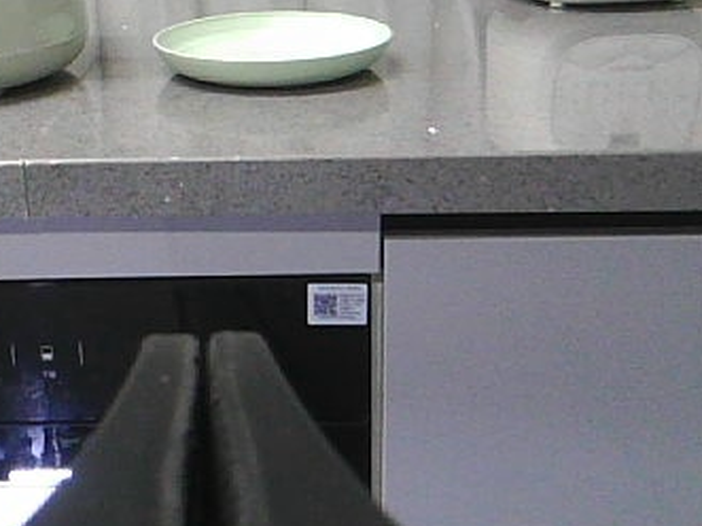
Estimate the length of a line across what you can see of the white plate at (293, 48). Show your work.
Physical size ≈ 18.7 cm
Endpoints: (155, 48), (384, 48)
Size in pixels = 384 - 155 = 229 px
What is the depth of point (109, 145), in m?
0.69
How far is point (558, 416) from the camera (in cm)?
71.4
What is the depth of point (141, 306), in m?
0.71
